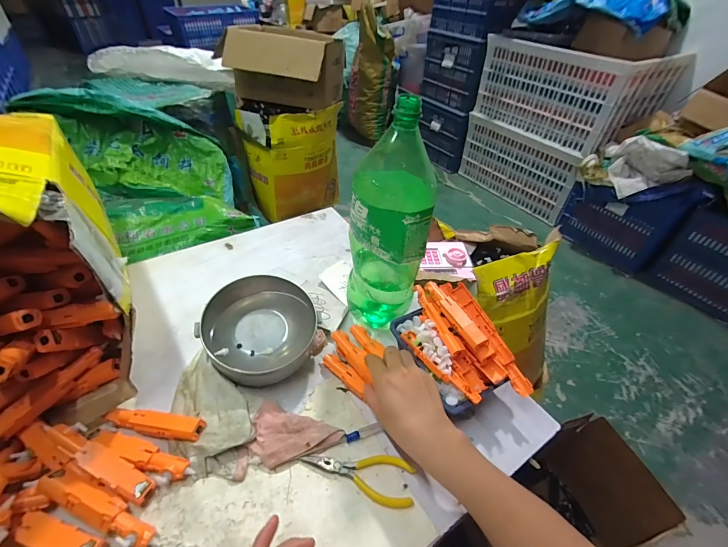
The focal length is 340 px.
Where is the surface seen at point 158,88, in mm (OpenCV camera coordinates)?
(-590, -531, 973)

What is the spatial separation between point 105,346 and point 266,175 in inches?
31.84

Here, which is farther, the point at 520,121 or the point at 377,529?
the point at 520,121

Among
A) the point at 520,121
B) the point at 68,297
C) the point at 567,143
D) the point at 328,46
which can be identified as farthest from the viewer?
the point at 520,121

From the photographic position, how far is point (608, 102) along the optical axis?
138.4 cm

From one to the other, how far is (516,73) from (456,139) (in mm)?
461

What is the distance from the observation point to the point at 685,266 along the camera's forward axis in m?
1.406

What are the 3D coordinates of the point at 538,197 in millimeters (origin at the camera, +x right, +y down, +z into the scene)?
(949, -413, 1849)

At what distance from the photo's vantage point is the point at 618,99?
1.380 m

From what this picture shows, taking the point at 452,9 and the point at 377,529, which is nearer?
the point at 377,529

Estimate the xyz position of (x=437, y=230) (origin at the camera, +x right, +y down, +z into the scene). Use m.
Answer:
(0.181, -0.107, 0.838)

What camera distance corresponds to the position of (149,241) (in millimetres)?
663

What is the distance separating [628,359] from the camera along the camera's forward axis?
1.275 m

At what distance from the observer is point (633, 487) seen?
0.756 meters

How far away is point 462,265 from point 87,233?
634 mm

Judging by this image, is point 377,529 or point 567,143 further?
point 567,143

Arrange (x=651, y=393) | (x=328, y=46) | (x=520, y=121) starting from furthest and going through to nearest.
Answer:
(x=520, y=121)
(x=651, y=393)
(x=328, y=46)

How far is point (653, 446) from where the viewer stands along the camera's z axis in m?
1.050

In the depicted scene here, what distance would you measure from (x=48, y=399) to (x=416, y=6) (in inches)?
96.10

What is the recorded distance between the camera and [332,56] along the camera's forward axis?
959 mm

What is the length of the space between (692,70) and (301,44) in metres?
1.639

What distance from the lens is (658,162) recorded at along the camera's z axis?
1300 millimetres

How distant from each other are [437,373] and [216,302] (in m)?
0.298
